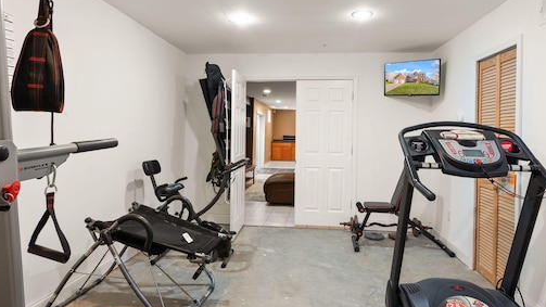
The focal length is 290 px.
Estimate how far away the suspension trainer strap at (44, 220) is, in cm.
140.4
